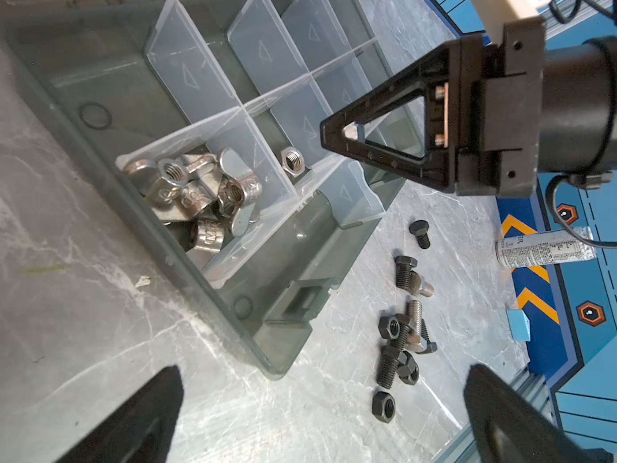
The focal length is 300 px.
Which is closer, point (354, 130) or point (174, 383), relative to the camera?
point (174, 383)

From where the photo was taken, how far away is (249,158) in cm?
19.2

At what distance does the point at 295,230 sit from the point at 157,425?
18.2 cm

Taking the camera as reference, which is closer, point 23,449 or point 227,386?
point 23,449

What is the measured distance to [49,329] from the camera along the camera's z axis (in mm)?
152

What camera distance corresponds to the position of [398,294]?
0.340 metres

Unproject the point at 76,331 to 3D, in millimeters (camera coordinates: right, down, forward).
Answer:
(-115, 46, 158)

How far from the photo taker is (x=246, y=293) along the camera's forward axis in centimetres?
21.8

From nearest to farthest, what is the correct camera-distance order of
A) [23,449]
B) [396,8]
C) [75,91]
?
[23,449] < [75,91] < [396,8]

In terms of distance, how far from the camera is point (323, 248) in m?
0.275

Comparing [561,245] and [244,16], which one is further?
[561,245]

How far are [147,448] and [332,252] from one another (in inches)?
7.77

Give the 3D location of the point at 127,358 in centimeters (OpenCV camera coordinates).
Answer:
(-9.7, 6.3, 17.0)

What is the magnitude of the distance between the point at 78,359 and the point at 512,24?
0.779 feet

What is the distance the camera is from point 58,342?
0.502 ft

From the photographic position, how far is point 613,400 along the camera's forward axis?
0.561 m

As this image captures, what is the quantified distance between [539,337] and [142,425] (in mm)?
820

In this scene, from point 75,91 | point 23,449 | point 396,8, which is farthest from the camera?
point 396,8

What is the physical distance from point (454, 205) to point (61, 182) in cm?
50.1

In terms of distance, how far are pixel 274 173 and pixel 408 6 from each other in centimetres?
52.7

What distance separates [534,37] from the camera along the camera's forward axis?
0.102m

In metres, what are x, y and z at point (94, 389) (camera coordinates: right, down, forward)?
(-0.106, 0.074, 0.159)

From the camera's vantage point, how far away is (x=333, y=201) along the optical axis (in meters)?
0.276
